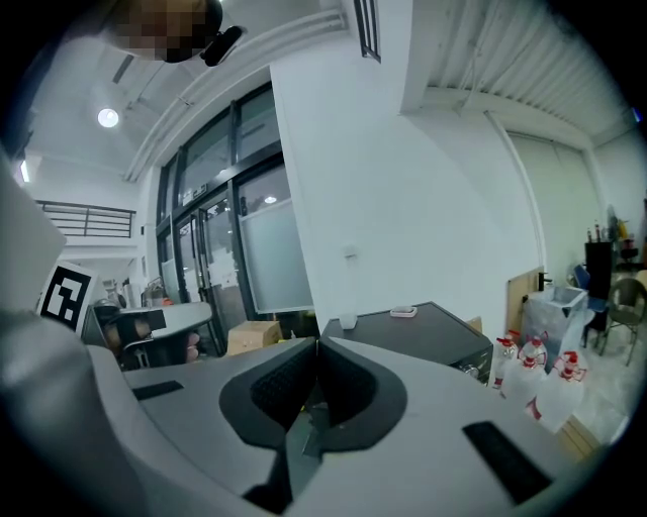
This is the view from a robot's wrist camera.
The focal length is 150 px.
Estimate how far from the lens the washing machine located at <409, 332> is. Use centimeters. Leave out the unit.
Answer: 49.7
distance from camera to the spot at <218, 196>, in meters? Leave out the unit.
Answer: 1.812
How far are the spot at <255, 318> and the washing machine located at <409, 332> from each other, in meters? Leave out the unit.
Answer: 1.674
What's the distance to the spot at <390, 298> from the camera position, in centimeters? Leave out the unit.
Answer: 105.9
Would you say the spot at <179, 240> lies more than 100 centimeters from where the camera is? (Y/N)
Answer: Y.
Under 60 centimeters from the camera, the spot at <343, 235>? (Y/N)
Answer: N.
